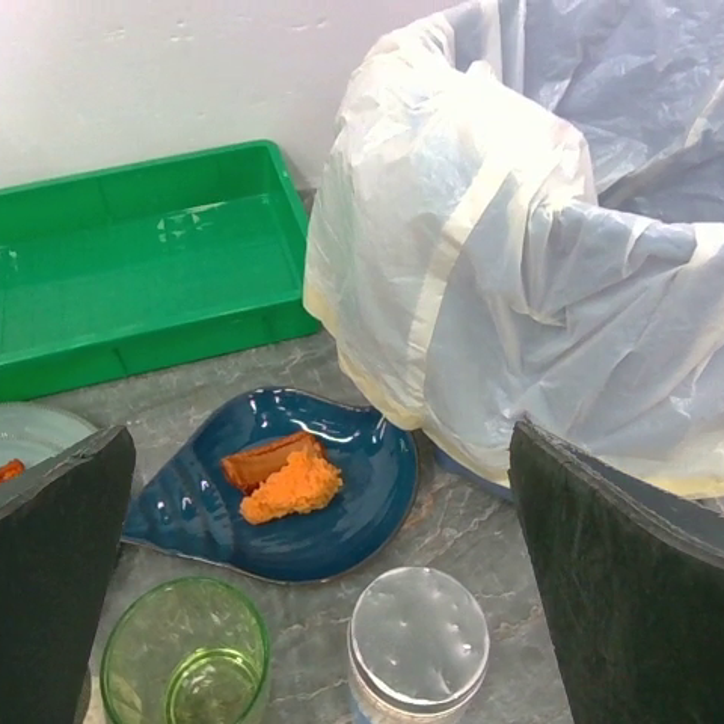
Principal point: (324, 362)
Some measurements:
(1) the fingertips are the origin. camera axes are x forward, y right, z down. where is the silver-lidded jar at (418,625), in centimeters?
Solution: [11.9, 4.0, 9.1]
